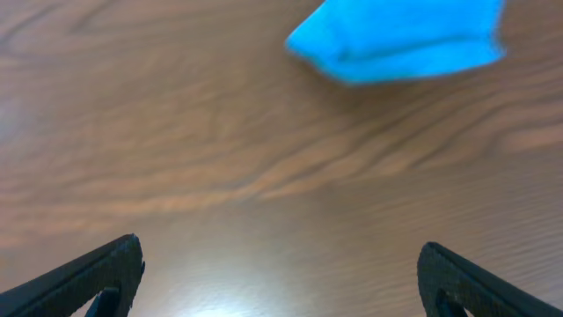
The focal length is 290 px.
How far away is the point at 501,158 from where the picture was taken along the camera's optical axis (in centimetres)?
25.3

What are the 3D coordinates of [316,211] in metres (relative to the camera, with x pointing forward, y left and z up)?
(0.266, -0.035, -0.051)

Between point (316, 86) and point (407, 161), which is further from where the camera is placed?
point (316, 86)

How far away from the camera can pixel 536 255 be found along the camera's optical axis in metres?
0.235

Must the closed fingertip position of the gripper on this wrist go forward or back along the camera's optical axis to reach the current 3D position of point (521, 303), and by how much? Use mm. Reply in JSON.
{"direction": "back", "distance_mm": 35}

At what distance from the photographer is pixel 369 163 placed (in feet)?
0.878

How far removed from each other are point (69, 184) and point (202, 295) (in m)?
0.190

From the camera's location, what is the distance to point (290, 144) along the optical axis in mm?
281

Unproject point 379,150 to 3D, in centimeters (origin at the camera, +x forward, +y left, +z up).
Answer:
(26.9, -9.5, 0.7)

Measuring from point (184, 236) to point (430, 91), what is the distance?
277mm

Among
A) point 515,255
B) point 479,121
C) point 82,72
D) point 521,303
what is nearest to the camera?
point 521,303

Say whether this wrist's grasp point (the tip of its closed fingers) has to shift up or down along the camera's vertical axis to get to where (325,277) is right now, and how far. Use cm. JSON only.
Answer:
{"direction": "down", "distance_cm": 7.3}

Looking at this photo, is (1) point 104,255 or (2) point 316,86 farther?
(2) point 316,86

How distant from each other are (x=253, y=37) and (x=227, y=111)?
8.7 cm

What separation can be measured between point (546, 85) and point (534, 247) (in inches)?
5.76

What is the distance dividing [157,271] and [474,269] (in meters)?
0.276

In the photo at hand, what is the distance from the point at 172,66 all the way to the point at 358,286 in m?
0.293

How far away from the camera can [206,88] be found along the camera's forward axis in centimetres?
30.6

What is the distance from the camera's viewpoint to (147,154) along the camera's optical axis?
30.0 cm

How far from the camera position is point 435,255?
8.5 cm

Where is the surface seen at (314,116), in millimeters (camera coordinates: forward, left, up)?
(283, -35, 40)

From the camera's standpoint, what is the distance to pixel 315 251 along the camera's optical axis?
26.0 cm

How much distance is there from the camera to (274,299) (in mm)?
256

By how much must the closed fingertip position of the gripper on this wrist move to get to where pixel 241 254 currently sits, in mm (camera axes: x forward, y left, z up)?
(173, 35, -57)

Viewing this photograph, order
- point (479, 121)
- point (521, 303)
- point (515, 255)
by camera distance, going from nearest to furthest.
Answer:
point (521, 303)
point (515, 255)
point (479, 121)

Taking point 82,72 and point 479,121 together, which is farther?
point 82,72

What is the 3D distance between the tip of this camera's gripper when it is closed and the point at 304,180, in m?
0.180
